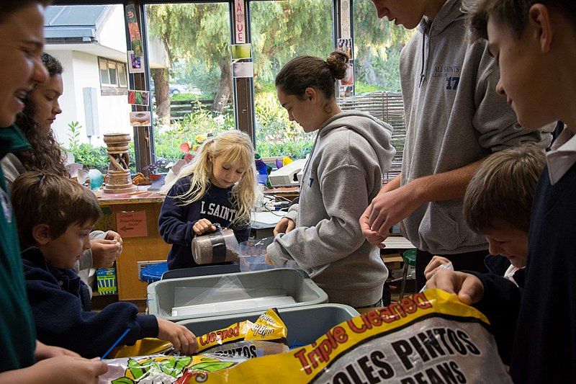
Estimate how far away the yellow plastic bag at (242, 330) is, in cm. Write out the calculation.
Endpoints: (197, 337), (286, 327)
Physical size ~ 20.3 cm
Size in pixels = sqrt((286 - 197)**2 + (337 - 327)**2) = 90 px
Focal length ~ 510 px
Distance from the camera = focal length * physical size / size in pixels = 510 * 20.3 / 90 = 115.0 cm
